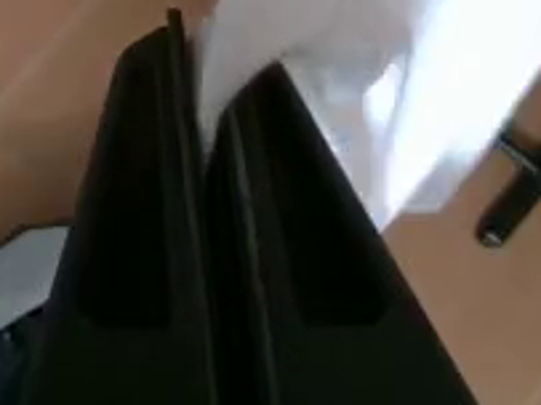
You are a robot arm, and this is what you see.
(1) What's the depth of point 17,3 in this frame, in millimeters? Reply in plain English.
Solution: Point 17,3 lies at roughly 1294 mm from the camera.
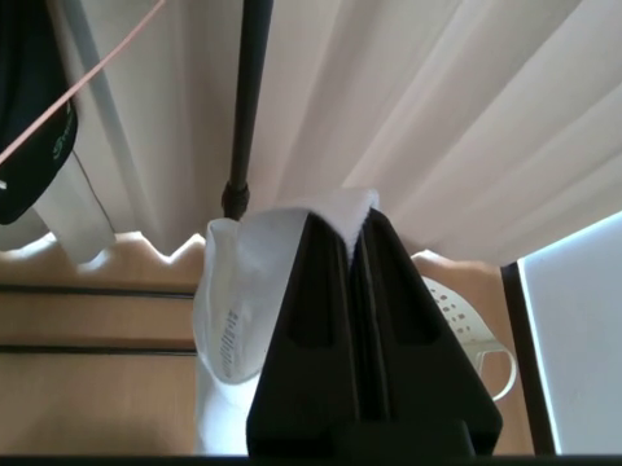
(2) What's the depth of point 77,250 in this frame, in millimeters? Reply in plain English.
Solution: Point 77,250 lies at roughly 1165 mm from the camera.
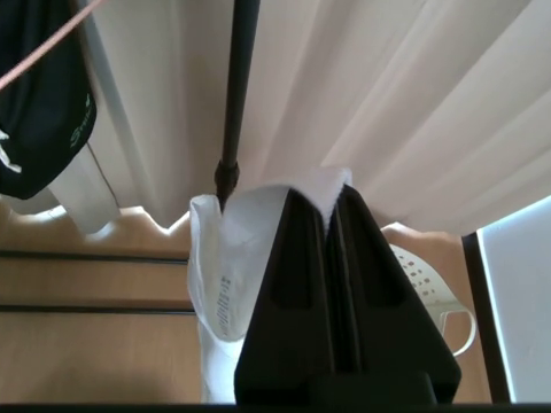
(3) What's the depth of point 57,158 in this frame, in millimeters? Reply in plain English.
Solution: Point 57,158 lies at roughly 662 mm from the camera.
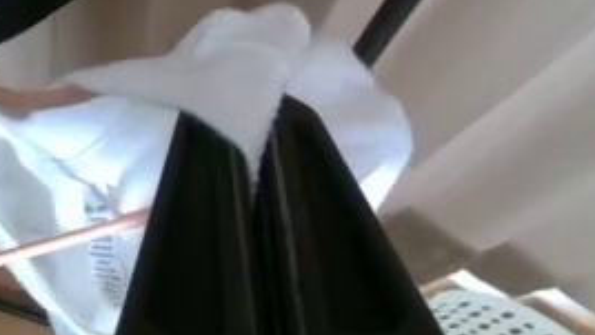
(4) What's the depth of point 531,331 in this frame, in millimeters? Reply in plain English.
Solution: Point 531,331 lies at roughly 1222 mm from the camera.
